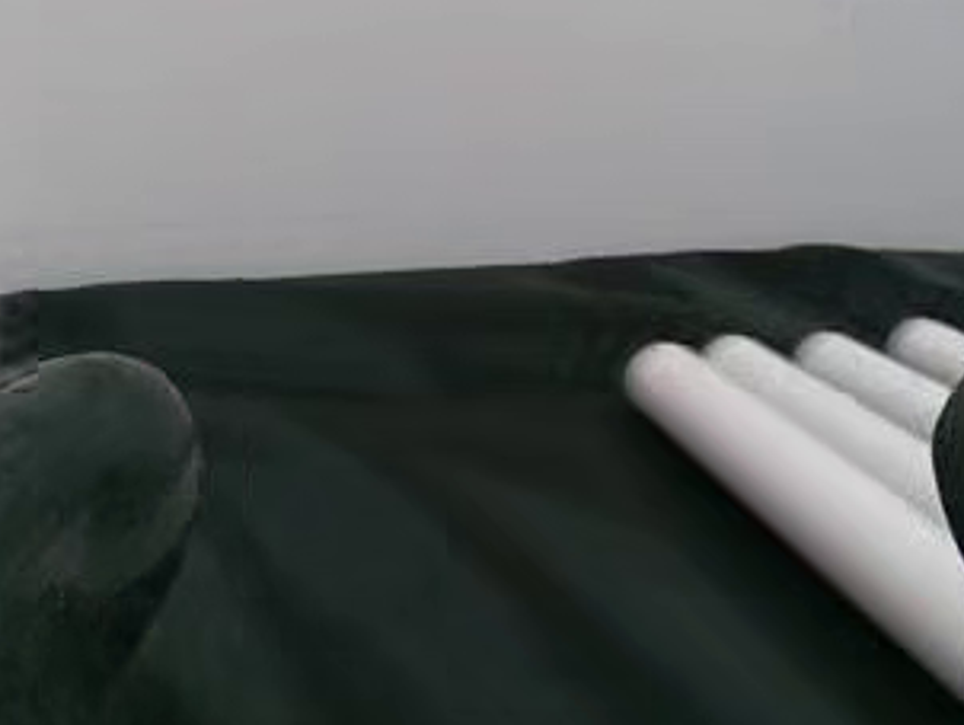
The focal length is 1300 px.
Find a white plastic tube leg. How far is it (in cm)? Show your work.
Pixel: (847, 525)
Endpoints: (847, 593), (917, 515)
Size in the image = sqrt((917 - 847)**2 + (593 - 515)**2) = 105 px
Real size ~ 2.9 cm
Depth = focal length * real size / size in the image = 1300 * 2.9 / 105 = 35.9 cm
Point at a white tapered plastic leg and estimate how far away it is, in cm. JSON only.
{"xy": [869, 375], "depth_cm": 44.7}
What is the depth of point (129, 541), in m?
0.082
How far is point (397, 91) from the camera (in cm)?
44.6
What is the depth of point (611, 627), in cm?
33.2
